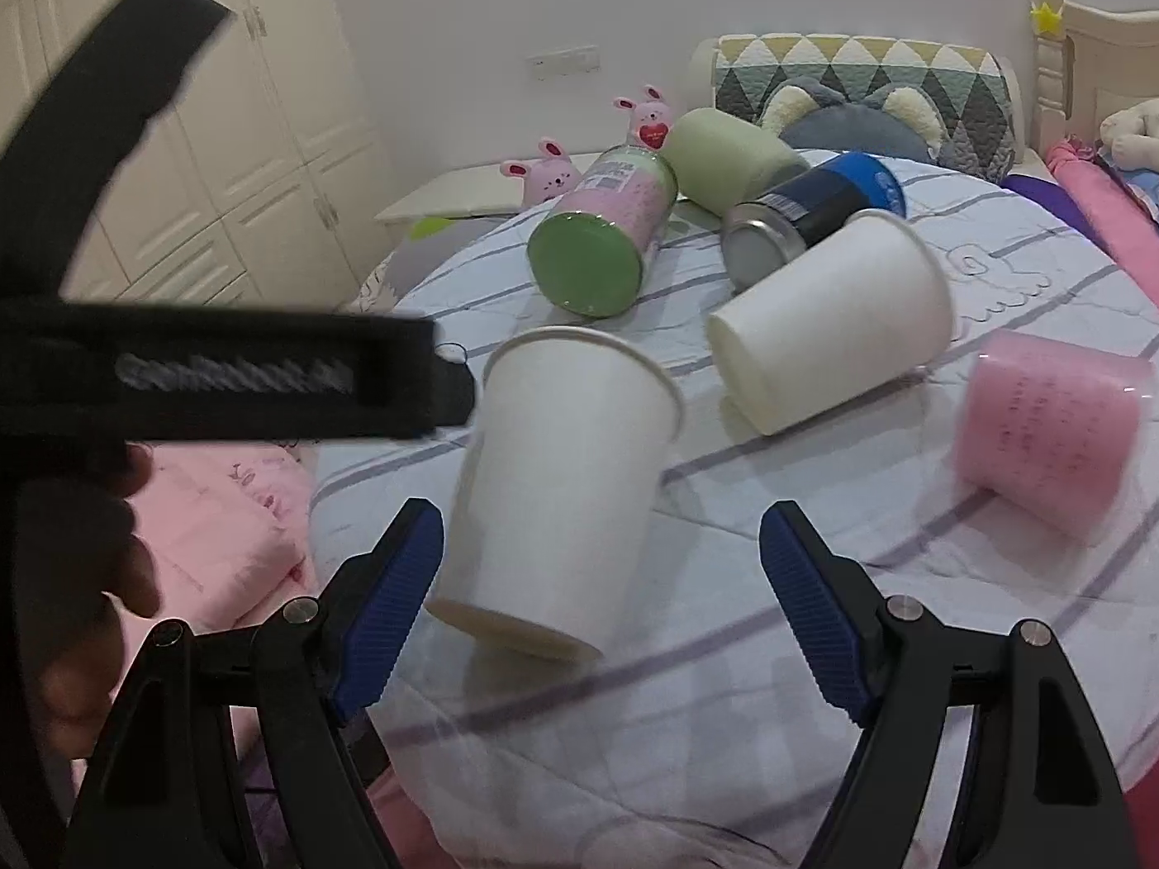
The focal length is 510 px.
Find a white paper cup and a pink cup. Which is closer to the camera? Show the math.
White paper cup: at (577, 423), depth: about 13.5 cm
Pink cup: at (1028, 393), depth: about 11.2 cm
Compare the depths: 11.2 < 13.5
Closer: pink cup
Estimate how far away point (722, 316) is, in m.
0.17
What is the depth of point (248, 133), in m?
1.26
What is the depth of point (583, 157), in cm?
138.9
